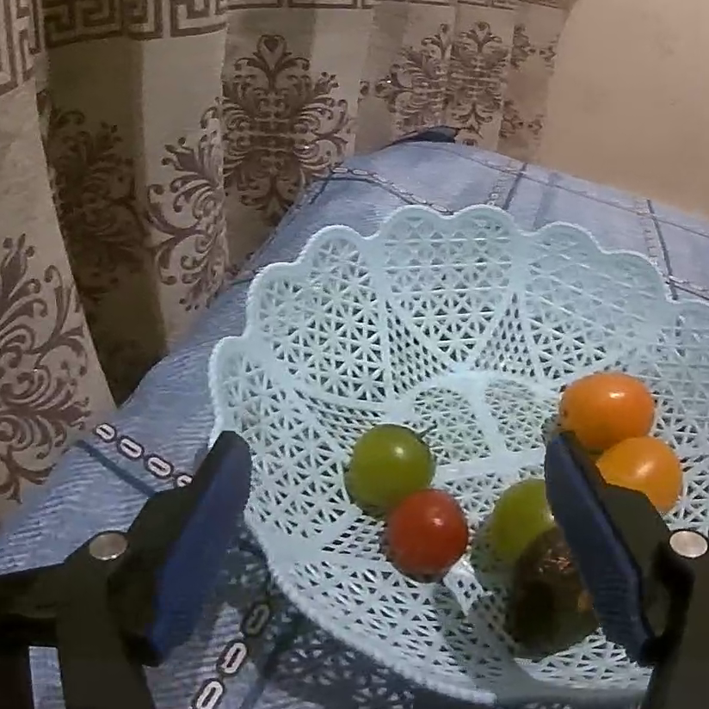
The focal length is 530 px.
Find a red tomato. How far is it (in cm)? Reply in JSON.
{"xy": [425, 532], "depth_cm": 15.4}
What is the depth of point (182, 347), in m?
0.239
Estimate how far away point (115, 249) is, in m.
0.278
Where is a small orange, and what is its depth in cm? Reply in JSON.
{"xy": [607, 408], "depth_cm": 19.3}
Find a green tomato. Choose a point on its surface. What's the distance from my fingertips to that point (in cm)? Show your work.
Where the fingertips would meet: pixel (392, 443), depth ≈ 13.1 cm
Green tomato: pixel (391, 465), depth ≈ 17.3 cm
Ahead = object depth - fingertip depth = 17.3 - 13.1 = 4.2 cm
Right of the fingertips ≈ 0.0 cm
Down from the fingertips ≈ 1.9 cm
Straight-line distance = √(ahead² + right² + down²) = √(4.2² + 0.0² + 1.9²) = 4.6 cm
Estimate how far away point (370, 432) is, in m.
0.182
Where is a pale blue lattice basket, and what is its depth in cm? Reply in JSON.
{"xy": [449, 326], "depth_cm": 25.1}
